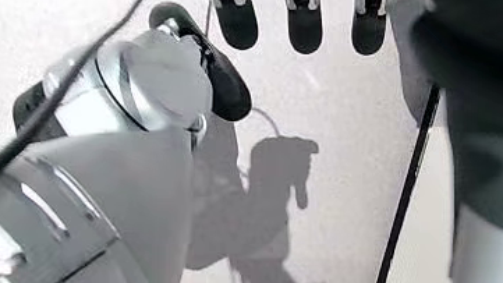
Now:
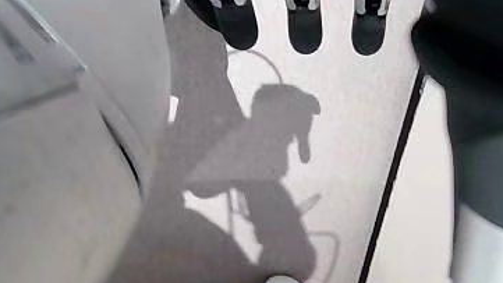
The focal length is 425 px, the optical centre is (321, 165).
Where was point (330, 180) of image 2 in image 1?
[327, 258]
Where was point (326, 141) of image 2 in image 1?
[324, 220]
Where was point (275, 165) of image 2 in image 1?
[272, 243]
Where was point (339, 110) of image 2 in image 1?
[336, 190]
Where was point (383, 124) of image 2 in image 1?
[379, 204]
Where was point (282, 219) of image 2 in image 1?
out of view
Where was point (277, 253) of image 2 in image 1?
out of view
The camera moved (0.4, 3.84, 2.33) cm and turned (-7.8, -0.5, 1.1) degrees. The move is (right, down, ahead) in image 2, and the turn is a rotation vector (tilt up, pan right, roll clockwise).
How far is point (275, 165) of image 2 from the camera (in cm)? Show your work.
Match in image 1: (272, 243)
Lens distortion: small
With the camera's turn undone = (272, 243) rotated by (7.8, 0.5, -1.1) degrees = (277, 185)
Disparity in y = 185 − 165 = 20 px
Pixels from centre = 185 − 165 = 20 px
Depth = (focal length × move down − pixels from centre × move ahead) ÷ disparity = (425 × 3.84 − 20 × 2.33) ÷ 20 = (1632 − 46.6) ÷ 20 = 1585.4 ÷ 20 = 79.3 cm
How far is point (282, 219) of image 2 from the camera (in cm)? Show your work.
Match in image 1: out of view, so can't triangulate
Depth ≈ 84.7 cm
